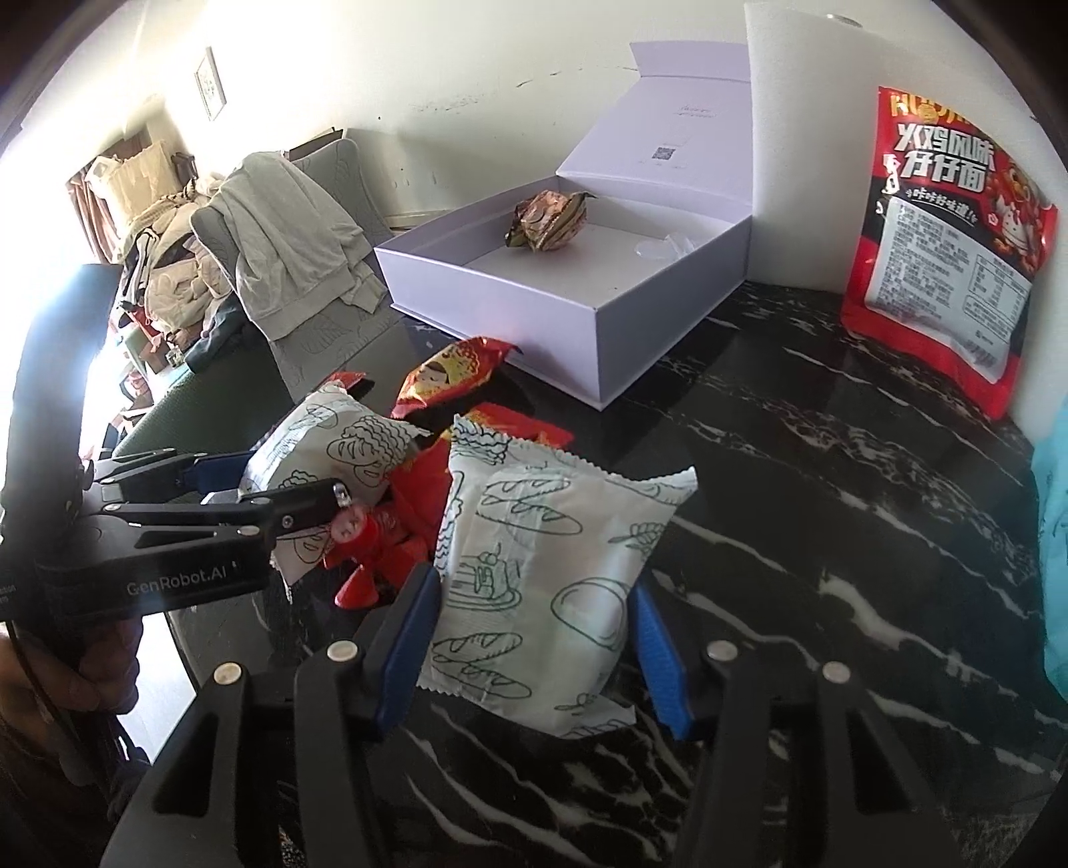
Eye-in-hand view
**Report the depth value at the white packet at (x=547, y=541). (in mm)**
~111 millimeters.

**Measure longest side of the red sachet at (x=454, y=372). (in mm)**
~72 millimeters.

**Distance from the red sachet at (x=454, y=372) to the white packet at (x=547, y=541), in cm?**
~12.8 centimeters.

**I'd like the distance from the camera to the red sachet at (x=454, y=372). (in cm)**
~20.9 centimeters.

